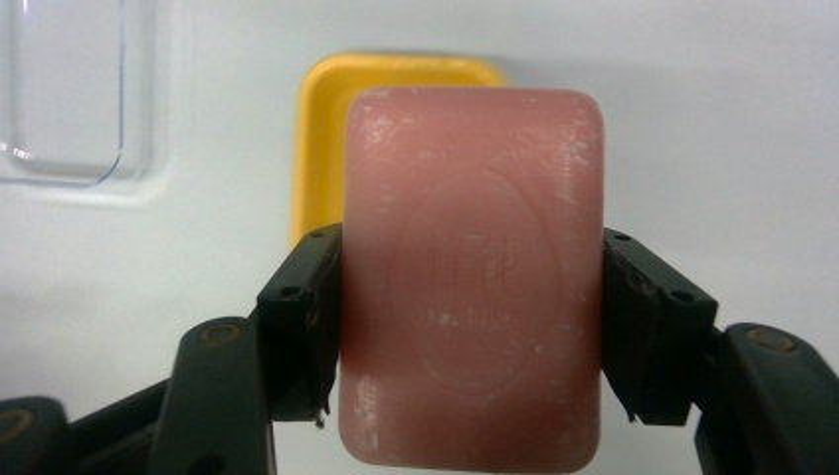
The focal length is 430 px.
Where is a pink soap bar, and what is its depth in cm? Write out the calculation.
Position in the image: (469, 264)
Endpoints: (343, 278), (600, 282)
Size in pixels = sqrt((600 - 343)**2 + (282 - 278)**2) = 257 px
True size ~ 4.9 cm
Distance from the camera = focal length * true size / size in pixels = 430 * 4.9 / 257 = 8.2 cm
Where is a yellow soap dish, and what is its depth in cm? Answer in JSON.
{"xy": [345, 74], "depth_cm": 18.8}
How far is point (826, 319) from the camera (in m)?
0.208
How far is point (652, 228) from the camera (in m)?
0.212
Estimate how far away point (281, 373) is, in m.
0.070
